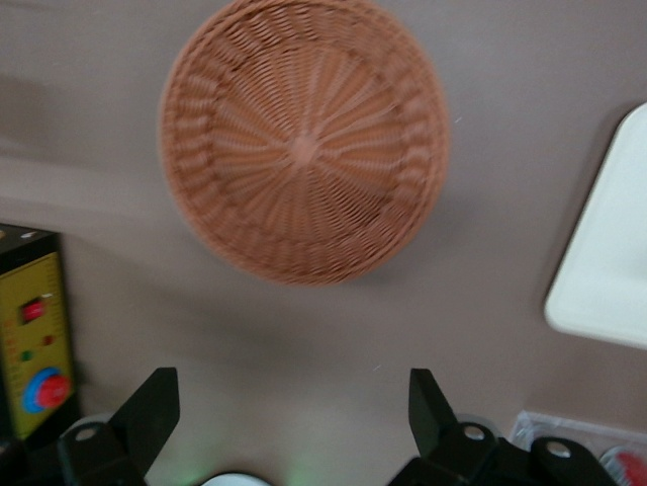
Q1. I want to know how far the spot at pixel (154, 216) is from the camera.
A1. 49.6 centimetres

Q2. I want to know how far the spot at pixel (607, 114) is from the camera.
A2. 40.4 centimetres

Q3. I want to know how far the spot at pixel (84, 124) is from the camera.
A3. 46.7 centimetres

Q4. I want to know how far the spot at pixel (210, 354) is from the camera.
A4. 55.6 centimetres

